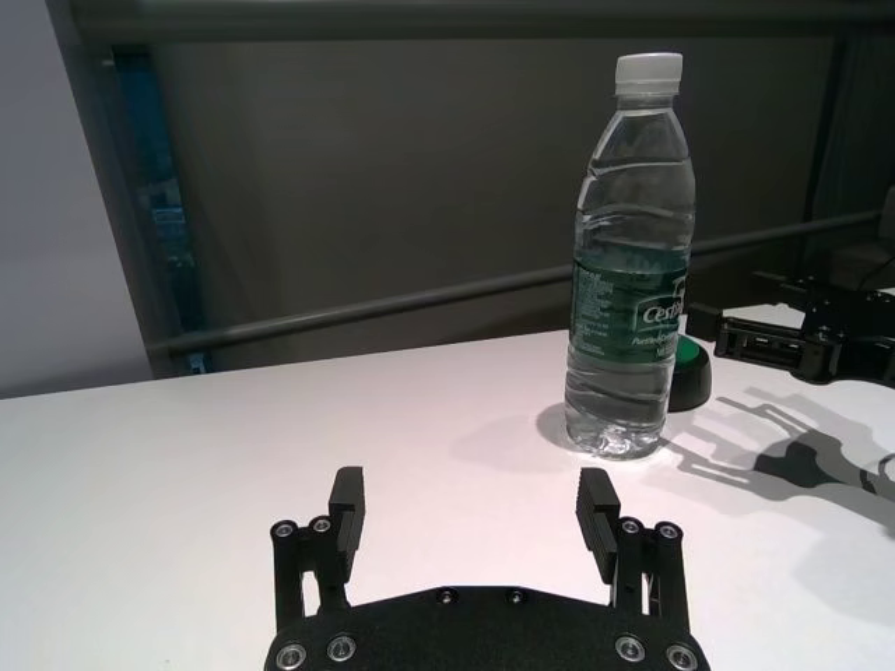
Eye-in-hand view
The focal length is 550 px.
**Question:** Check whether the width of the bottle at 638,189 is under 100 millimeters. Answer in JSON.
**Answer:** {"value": true}

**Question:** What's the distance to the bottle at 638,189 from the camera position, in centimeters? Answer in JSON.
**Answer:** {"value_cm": 26.7}

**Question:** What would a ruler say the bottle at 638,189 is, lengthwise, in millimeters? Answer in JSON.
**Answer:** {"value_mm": 215}

